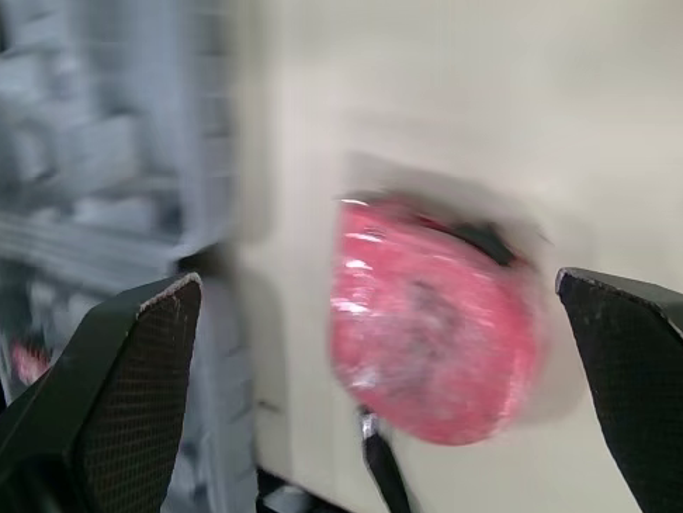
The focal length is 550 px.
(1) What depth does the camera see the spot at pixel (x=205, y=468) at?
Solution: Approximately 8.1 in.
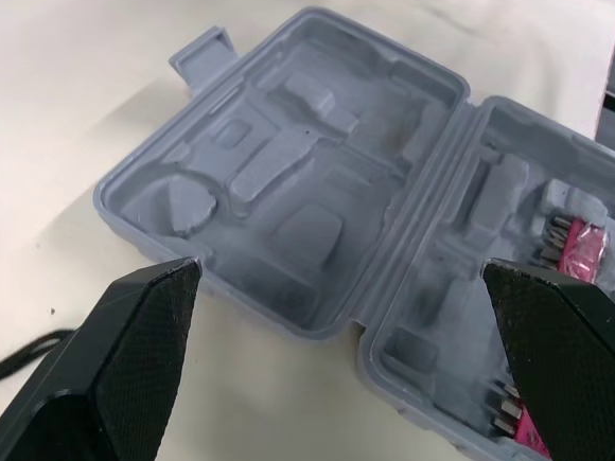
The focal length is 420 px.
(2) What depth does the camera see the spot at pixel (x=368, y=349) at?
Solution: Approximately 6.3 in.
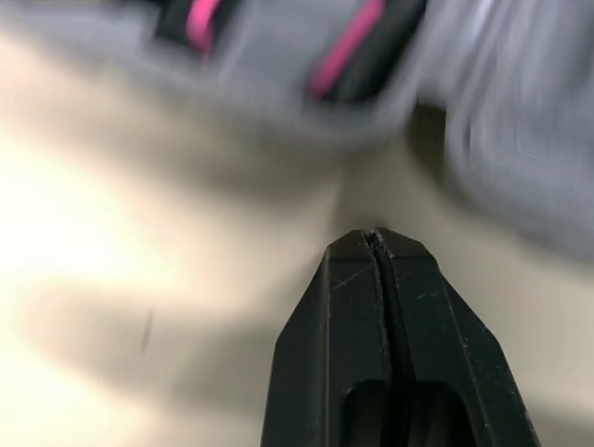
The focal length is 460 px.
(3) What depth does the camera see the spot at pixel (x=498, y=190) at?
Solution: Approximately 3.5 in.
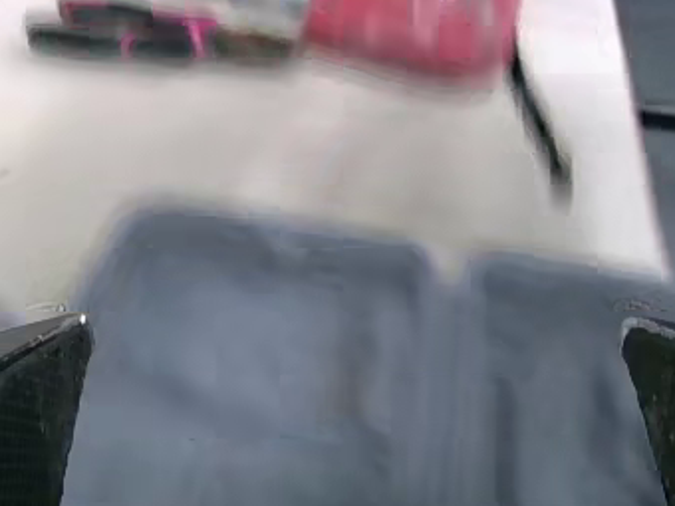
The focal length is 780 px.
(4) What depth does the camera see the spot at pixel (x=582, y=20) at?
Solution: Approximately 19.6 in.
